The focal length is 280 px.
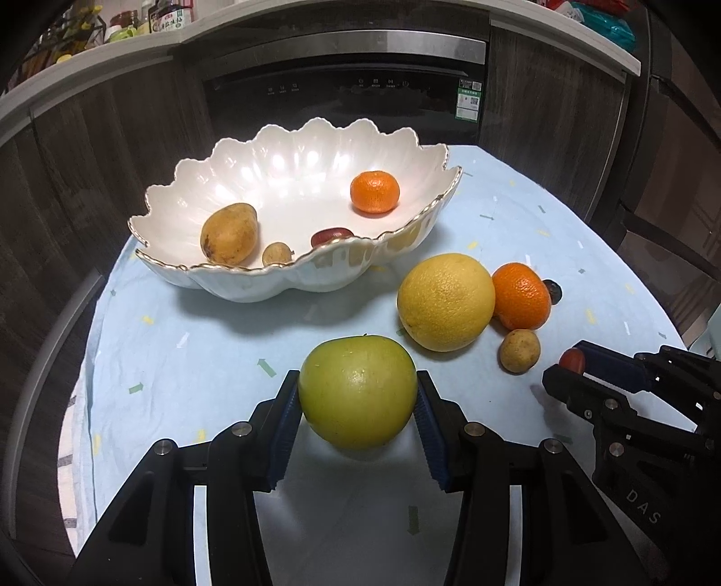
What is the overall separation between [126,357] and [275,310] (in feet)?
0.417

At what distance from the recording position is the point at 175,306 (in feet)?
0.607

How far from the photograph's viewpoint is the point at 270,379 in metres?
0.151

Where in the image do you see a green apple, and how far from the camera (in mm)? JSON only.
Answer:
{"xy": [357, 391], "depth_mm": 88}

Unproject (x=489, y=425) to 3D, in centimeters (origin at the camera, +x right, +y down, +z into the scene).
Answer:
(7.1, 6.4, 12.7)

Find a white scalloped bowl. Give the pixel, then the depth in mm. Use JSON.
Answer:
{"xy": [253, 284], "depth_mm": 131}

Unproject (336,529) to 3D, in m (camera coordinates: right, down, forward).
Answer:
(-0.009, 0.102, 0.096)

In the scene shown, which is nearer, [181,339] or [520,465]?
[520,465]

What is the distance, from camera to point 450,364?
15.3cm

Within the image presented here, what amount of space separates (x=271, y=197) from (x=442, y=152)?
7.30 inches

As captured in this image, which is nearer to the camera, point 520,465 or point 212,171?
point 520,465

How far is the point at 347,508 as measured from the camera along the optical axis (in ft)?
0.340

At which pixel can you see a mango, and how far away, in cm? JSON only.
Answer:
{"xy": [229, 233], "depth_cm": 17.8}

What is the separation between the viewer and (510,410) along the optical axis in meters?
0.131

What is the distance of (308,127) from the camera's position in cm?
29.0

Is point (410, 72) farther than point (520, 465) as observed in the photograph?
Yes

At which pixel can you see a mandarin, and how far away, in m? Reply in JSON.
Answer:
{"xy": [375, 192], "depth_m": 0.224}

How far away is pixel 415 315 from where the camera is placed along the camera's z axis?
13.9 cm

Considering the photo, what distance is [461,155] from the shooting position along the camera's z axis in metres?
0.364

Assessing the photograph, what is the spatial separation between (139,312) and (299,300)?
0.143 m

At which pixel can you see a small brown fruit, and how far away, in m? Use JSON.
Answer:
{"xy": [276, 254], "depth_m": 0.182}

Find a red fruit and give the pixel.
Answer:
[331,235]

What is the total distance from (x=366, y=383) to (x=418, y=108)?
0.520 m
